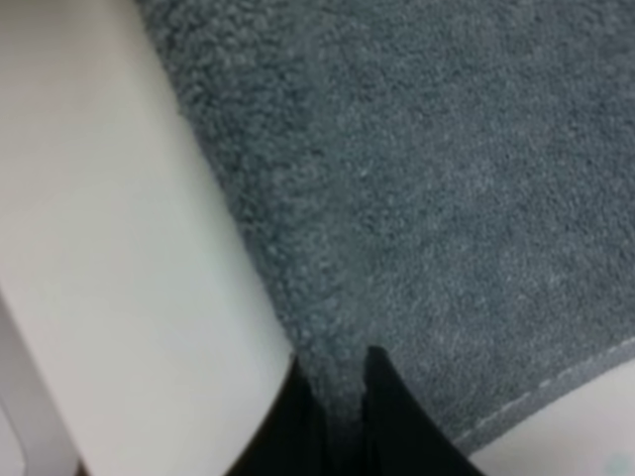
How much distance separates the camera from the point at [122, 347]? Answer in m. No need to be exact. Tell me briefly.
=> Around 0.18 meters.
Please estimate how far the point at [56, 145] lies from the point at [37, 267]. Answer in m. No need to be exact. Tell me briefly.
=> Straight line: 0.04 meters.
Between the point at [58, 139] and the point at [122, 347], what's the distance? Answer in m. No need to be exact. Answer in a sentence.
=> My estimate is 0.06 meters.
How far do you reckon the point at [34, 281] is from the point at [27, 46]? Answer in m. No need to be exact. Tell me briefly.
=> 0.06 meters
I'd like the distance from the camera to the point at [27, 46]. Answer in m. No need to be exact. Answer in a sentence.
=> I'd say 0.16 meters.
